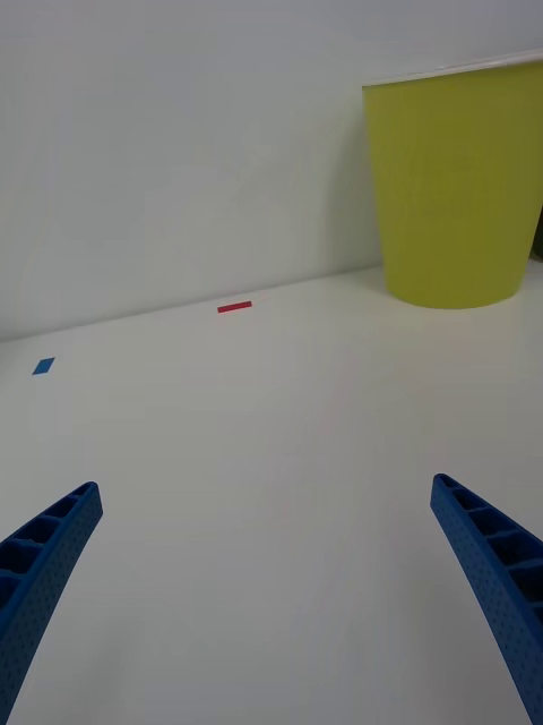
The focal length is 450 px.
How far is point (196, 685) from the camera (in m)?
0.218
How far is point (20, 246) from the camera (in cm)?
54.9
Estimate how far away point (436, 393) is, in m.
0.375
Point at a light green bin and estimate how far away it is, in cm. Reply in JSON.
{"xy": [459, 192], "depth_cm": 41.9}
